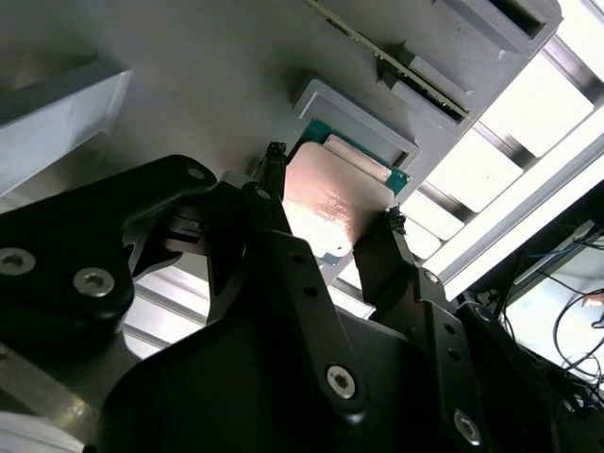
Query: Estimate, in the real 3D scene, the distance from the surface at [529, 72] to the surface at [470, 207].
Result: 7.0 cm
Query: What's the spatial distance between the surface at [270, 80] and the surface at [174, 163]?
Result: 7.7 cm
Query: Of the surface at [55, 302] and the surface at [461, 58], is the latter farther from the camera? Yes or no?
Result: yes
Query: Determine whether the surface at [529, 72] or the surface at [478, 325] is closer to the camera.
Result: the surface at [478, 325]
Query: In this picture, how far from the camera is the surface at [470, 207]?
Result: 20.2 cm
